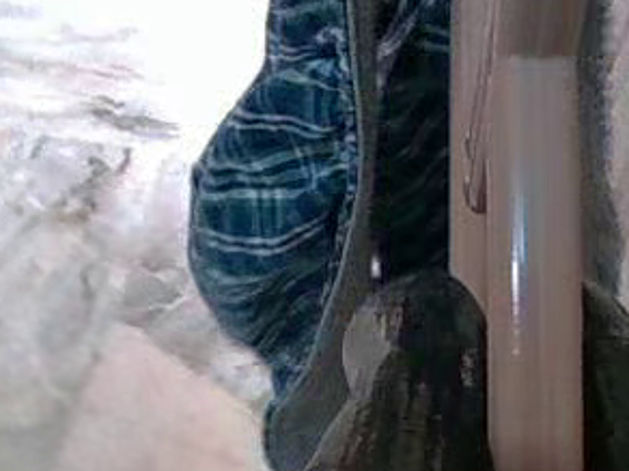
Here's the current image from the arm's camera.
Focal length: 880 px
[request] Distance of the point at x=408, y=20 from the lens?
[reply] 14.3 cm
[request] Which is nearer to us in this shot, the point at x=468, y=409 or the point at x=205, y=398?
[reply] The point at x=468, y=409
[request] 70 cm — is the point at x=190, y=435 closer than that to the camera? True or false?
[reply] False
